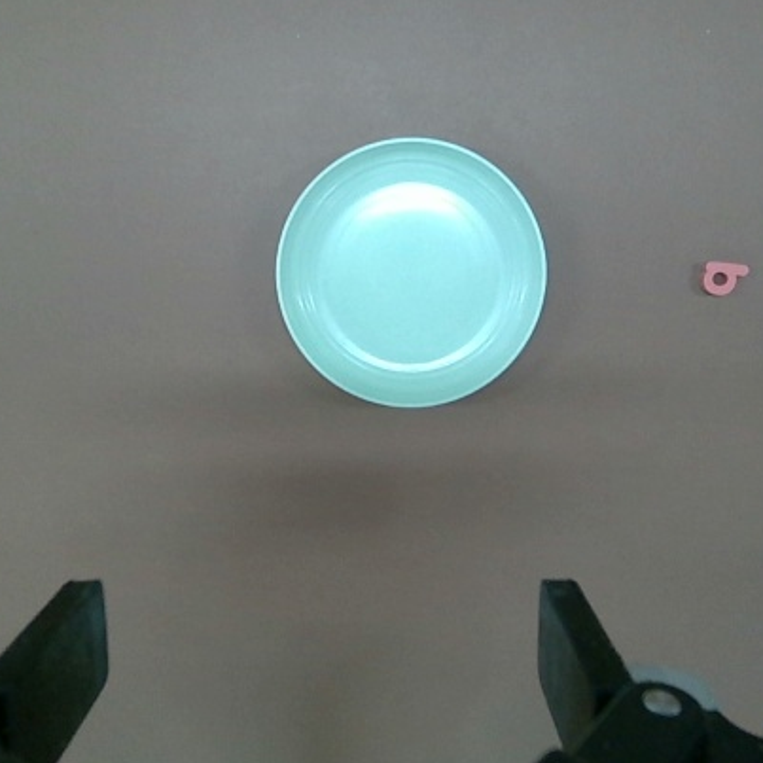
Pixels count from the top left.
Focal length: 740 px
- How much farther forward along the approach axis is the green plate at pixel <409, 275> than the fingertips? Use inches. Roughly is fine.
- I'd say 16 inches.
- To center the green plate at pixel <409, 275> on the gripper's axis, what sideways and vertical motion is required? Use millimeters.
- It's 39 millimeters right and 60 millimeters up.
